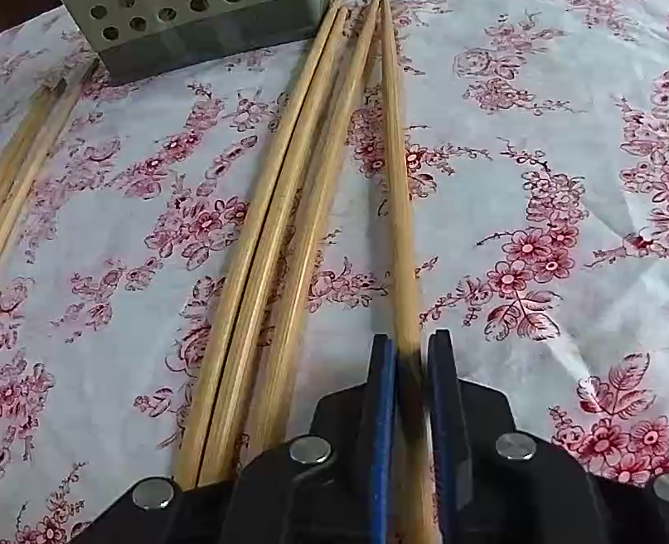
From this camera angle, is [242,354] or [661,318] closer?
[661,318]

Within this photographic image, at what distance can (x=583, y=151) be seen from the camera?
15.2 cm

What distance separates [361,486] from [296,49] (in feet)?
0.67

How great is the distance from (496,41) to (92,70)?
234 mm

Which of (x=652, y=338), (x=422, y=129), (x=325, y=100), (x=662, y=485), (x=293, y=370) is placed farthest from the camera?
(x=325, y=100)

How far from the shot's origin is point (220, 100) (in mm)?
216

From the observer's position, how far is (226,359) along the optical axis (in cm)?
14.4

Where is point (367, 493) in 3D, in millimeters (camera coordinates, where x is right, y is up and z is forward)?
(4, -32, 68)

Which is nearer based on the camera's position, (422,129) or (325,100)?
(422,129)

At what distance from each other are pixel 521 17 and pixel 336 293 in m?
0.15

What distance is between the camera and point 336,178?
0.565 ft

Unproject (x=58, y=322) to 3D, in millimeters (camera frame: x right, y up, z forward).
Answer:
(-106, -21, 175)

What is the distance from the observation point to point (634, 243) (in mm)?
130

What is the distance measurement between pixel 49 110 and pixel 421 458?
0.28 m

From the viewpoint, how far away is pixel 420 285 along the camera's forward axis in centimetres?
14.4

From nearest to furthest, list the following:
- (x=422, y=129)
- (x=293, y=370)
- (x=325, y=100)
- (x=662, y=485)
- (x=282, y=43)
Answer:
(x=662, y=485) < (x=293, y=370) < (x=422, y=129) < (x=325, y=100) < (x=282, y=43)

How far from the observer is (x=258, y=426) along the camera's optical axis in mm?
131

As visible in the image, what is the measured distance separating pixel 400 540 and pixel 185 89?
21.3 cm

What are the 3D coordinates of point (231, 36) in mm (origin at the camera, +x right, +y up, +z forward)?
(-54, 113, 229)

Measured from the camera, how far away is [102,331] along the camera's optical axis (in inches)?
6.57

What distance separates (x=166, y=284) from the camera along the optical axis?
6.66 inches

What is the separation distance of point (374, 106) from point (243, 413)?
0.399 ft

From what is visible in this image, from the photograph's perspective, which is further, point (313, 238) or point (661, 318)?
point (313, 238)
